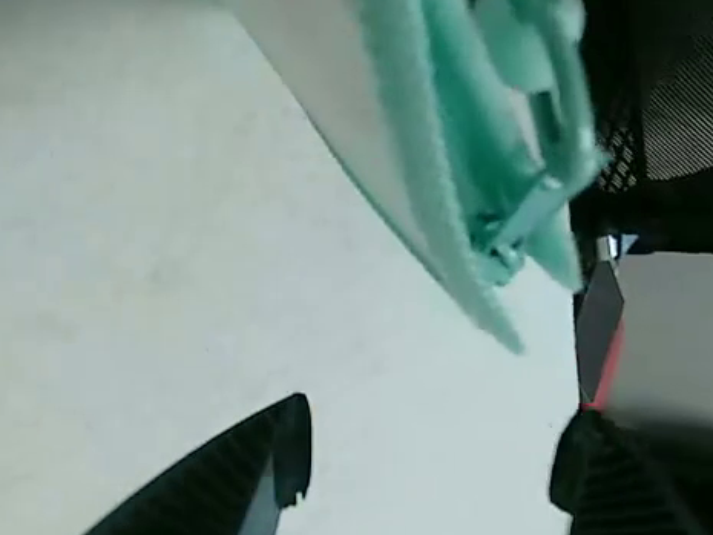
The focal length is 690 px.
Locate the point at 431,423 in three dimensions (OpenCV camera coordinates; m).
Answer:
(0.045, 0.094, 0.409)

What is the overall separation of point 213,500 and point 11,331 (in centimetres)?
14.2

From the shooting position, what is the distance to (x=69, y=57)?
0.739 feet

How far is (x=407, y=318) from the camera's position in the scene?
1.253ft

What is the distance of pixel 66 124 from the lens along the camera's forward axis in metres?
0.225

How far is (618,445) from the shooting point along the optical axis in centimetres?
11.1

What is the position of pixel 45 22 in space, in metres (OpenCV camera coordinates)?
(-0.096, -0.076, 0.218)

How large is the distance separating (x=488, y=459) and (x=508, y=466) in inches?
1.32

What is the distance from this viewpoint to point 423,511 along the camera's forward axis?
0.409 meters

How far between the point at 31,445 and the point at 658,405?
2.169 m

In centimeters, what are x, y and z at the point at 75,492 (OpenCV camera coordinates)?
(-9.7, 7.8, 23.5)

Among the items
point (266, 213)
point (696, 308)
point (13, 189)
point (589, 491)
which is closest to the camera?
point (589, 491)

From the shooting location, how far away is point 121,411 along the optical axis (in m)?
0.247

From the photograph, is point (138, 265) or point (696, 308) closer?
point (138, 265)

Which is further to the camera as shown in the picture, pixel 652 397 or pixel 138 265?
pixel 652 397

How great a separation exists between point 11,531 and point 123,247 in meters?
0.100

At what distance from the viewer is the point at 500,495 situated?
0.488 m

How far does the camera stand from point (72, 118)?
0.227 metres

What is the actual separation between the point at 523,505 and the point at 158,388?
356mm

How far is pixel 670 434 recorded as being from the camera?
6.987 feet

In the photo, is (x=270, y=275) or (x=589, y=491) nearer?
(x=589, y=491)

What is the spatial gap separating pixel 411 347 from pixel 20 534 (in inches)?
8.76

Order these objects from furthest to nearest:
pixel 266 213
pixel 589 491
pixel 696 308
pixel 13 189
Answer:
pixel 696 308
pixel 266 213
pixel 13 189
pixel 589 491
